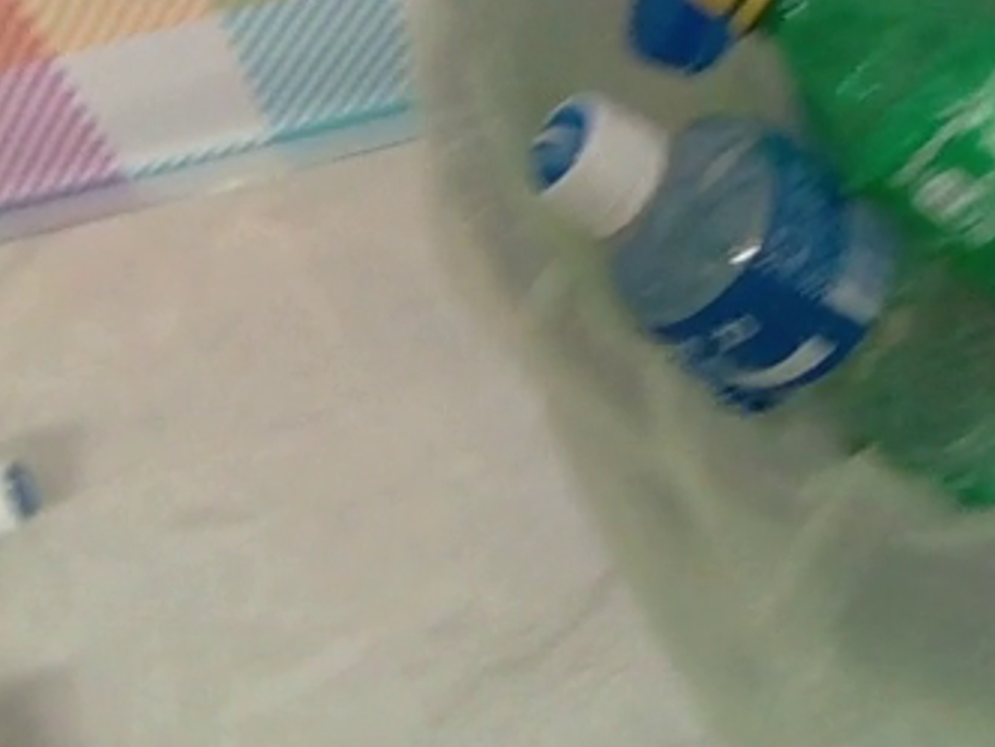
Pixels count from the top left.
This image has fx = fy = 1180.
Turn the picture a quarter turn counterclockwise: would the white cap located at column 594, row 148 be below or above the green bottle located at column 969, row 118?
below
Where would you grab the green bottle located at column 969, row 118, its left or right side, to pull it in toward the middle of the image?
left
